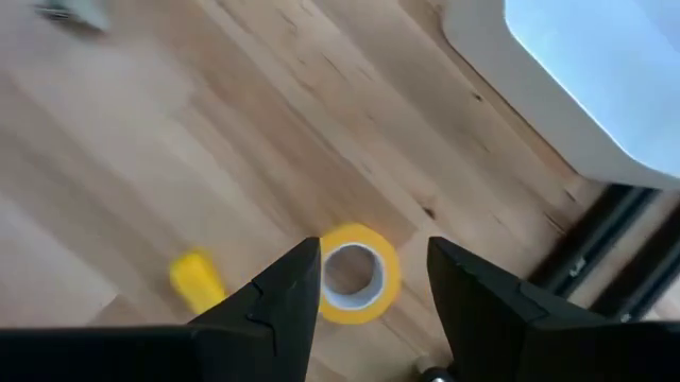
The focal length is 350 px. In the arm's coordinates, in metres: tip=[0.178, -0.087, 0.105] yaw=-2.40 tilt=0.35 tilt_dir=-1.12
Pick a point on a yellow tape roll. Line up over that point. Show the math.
Yellow tape roll: pixel (355, 308)
Going straight down, the gripper lands at: (343, 214)
Error right in the picture ≈ 0.006 m
Error up in the picture ≈ -0.058 m
Picture right, in the arm's axes = (cos(yaw), sin(yaw)) = (cos(-2.40), sin(-2.40)) = (-0.737, -0.675)
Picture up, in the arm's axes = (-sin(yaw), cos(yaw)) = (0.675, -0.737)
Move = error right × picture right + error up × picture up = 0.006 × (-0.737, -0.675) + (-0.058) × (0.675, -0.737) = (-0.044, 0.039) m
Target = tip + move = (0.178, -0.087) + (-0.044, 0.039) = (0.134, -0.048) m
Distance to move = √((-0.044)² + 0.039²) = 0.059 m
Lined up already (within 0.02 m)? 0.059 ≥ 0.02, so no
